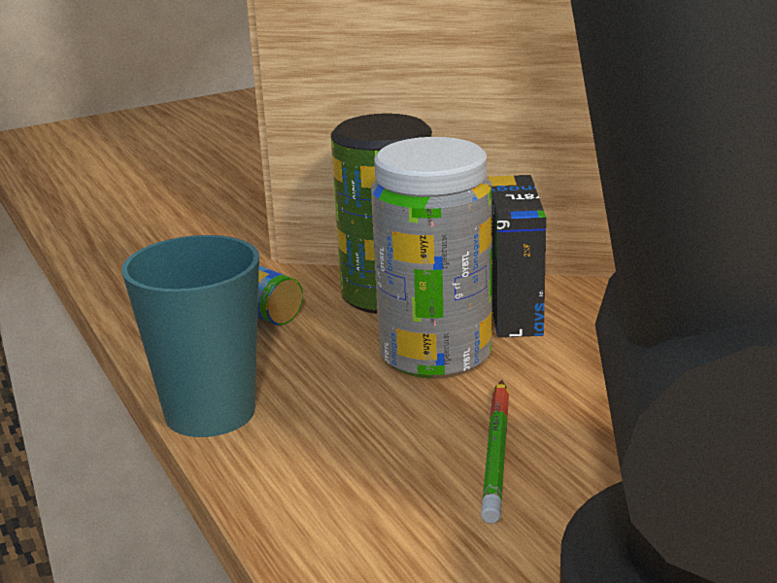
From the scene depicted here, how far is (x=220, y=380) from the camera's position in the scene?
619 millimetres

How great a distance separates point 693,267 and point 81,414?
1.080 metres

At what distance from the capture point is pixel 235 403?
63.3 centimetres

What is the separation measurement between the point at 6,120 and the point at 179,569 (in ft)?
2.105

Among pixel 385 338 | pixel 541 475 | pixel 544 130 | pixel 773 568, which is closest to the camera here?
pixel 773 568

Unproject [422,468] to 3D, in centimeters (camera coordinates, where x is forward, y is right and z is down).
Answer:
(60.0, 1.8, 9.4)

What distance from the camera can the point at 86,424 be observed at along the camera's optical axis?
135.1 cm

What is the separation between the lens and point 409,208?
24.90 inches

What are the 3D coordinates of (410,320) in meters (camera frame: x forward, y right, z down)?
(0.664, 0.013, 0.017)

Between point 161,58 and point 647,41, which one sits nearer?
point 647,41

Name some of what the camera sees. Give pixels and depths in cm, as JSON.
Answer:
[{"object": "cup", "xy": [198, 328], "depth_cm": 59.8}, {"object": "jar", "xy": [432, 256], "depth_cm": 64.2}]

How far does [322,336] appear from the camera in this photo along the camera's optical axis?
73.9cm

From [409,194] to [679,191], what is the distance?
27.7cm

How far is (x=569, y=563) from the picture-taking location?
475 millimetres

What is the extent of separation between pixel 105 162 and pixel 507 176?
1.549 ft

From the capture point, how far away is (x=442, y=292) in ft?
2.141

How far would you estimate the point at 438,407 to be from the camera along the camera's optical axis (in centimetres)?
65.4

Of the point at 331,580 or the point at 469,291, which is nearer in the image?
the point at 331,580
